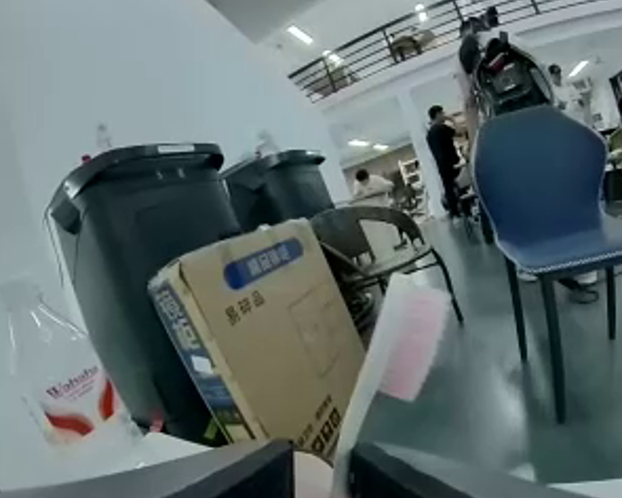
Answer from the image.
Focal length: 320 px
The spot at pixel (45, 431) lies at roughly 6.3in from the camera.
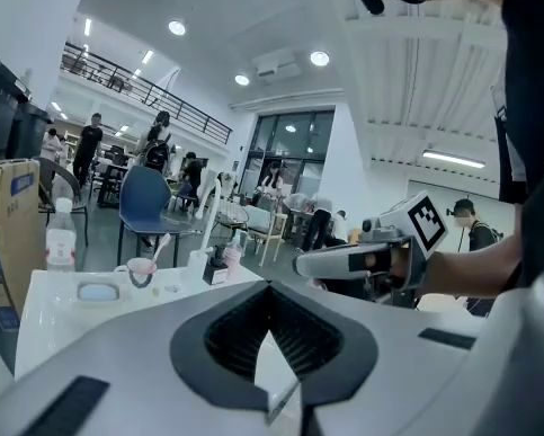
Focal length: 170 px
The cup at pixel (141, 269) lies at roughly 13.5in from the camera.
